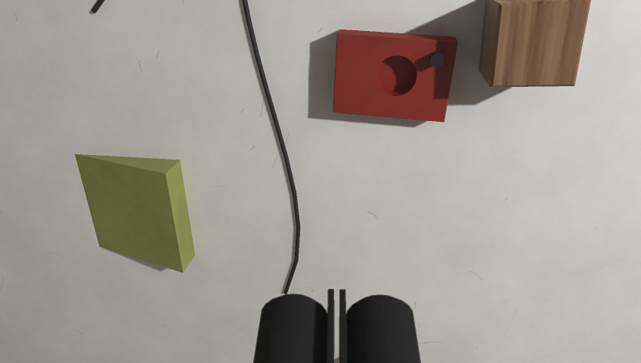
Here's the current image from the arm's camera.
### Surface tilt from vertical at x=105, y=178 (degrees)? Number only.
74

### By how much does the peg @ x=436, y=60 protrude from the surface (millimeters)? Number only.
7

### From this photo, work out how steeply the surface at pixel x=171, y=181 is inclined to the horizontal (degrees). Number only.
90

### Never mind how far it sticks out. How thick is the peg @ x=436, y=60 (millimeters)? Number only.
8

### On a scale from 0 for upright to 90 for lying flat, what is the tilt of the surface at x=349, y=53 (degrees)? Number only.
90

